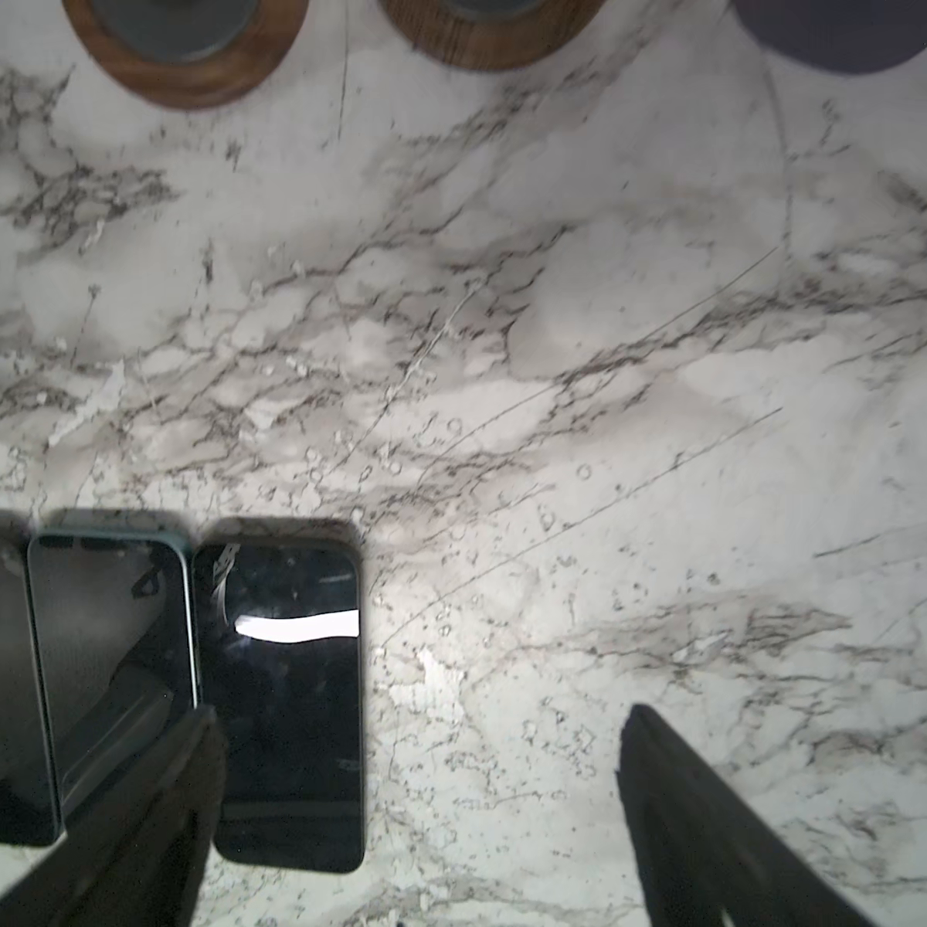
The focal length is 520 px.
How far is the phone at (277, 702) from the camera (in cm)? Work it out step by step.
Real span ~ 14.4 cm
Edge pixels: (275, 542), (281, 866)
Span in the image = sqrt((281 - 275)**2 + (866 - 542)**2) = 324 px
Distance = focal length * real span / span in the image = 520 * 14.4 / 324 = 23.1 cm
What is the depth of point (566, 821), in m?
0.229
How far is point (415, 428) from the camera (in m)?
0.207
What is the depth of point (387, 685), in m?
0.226
